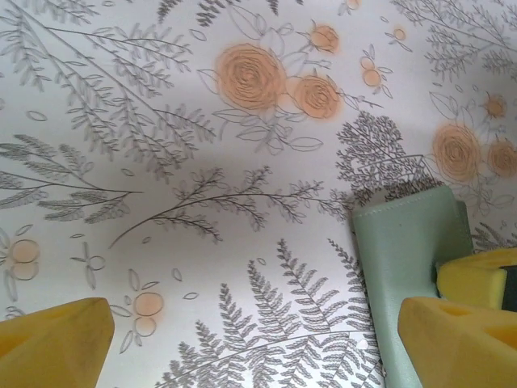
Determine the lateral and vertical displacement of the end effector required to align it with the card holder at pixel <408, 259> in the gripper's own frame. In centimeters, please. right 8.0 centimeters, down 3.7 centimeters
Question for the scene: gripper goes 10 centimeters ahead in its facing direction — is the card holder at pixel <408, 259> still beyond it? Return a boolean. false
